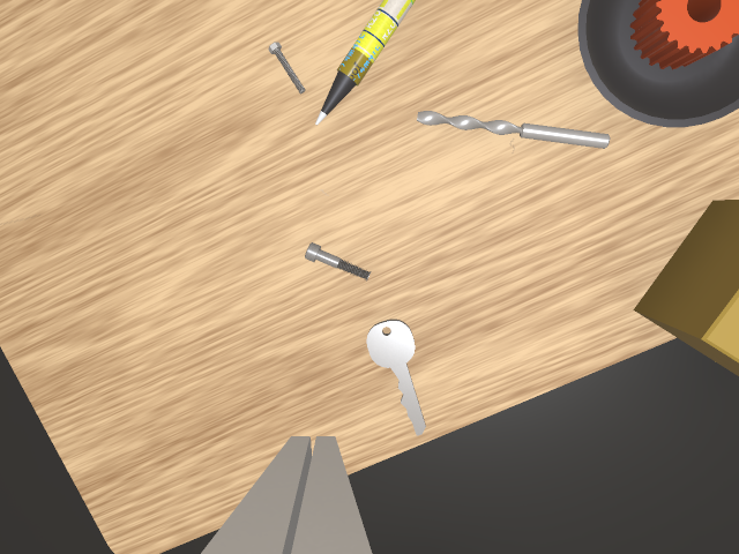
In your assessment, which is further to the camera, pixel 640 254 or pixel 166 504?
pixel 166 504

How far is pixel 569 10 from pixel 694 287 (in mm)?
119

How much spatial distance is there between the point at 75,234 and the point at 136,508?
0.133 meters

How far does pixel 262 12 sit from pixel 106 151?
92mm

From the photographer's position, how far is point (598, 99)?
222mm

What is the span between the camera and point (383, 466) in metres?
0.247

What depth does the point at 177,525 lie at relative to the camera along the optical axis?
25.7 cm

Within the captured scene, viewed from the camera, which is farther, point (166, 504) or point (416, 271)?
point (166, 504)

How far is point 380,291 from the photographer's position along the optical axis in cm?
23.7

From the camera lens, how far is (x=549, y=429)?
9.48 inches

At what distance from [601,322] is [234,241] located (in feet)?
0.536

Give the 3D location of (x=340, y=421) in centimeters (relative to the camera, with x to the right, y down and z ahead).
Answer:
(-1.4, 6.6, 24.6)

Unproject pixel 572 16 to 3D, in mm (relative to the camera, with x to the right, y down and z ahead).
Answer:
(82, -105, 219)

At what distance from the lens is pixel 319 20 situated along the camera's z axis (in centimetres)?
22.5

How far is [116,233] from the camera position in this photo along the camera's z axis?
9.50 inches

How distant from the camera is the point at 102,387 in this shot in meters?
0.251
